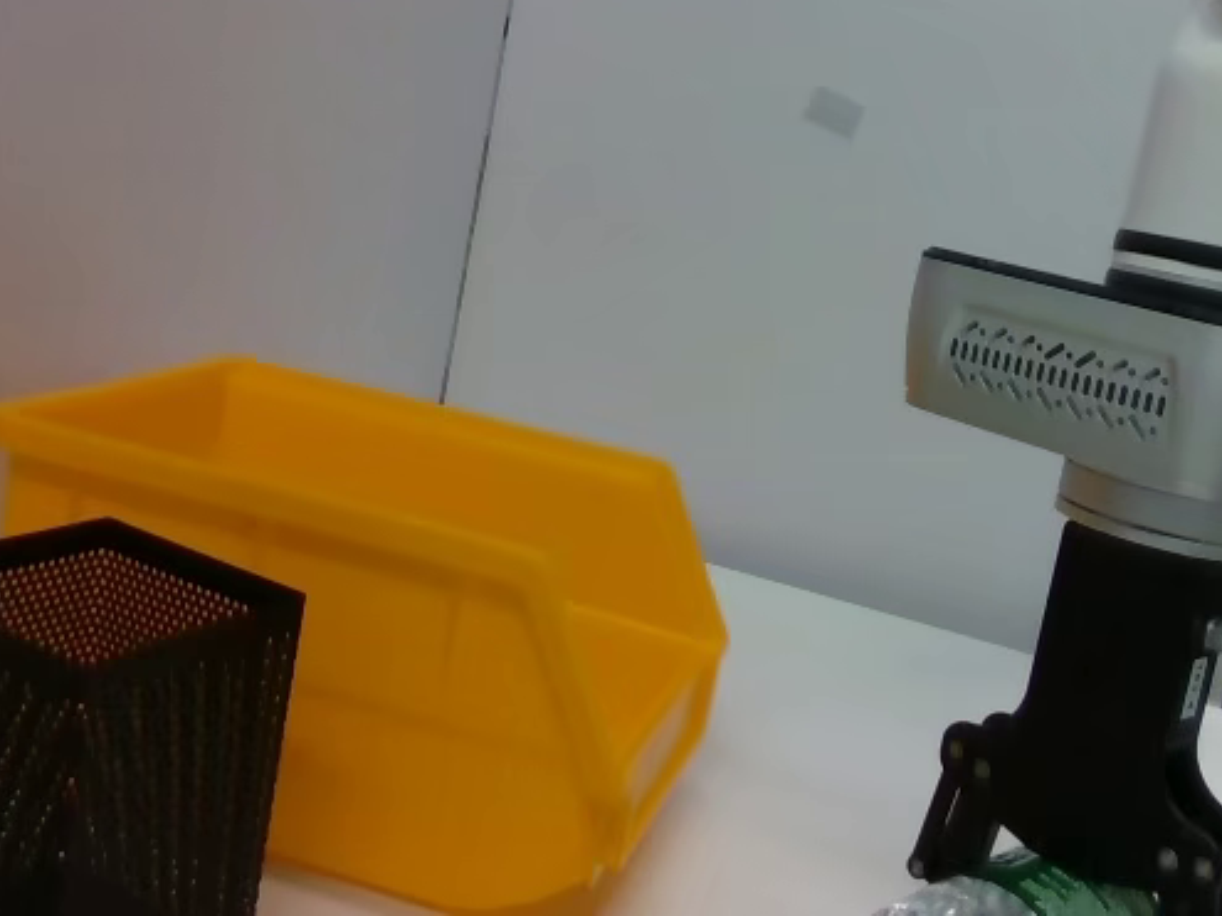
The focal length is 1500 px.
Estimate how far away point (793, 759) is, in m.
0.611
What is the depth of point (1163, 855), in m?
0.421
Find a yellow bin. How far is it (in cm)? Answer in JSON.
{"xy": [334, 623], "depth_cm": 44.1}
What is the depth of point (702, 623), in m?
0.549
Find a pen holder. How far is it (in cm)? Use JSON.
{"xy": [104, 741], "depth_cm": 33.2}
